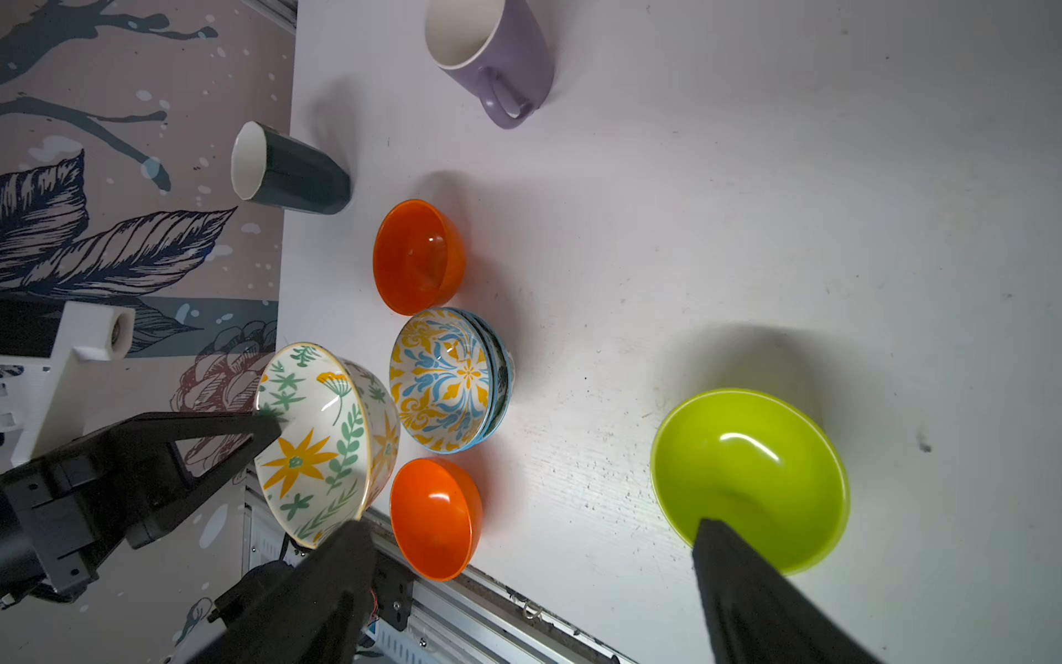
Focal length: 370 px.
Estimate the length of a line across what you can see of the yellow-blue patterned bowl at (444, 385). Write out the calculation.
Actual size ≈ 12.1 cm
Edge pixels: (424, 310), (461, 449)
Size in the image = √((461 − 424)² + (449 − 310)²) = 144 px
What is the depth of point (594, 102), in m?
0.340
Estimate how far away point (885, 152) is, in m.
0.245
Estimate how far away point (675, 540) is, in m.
0.309
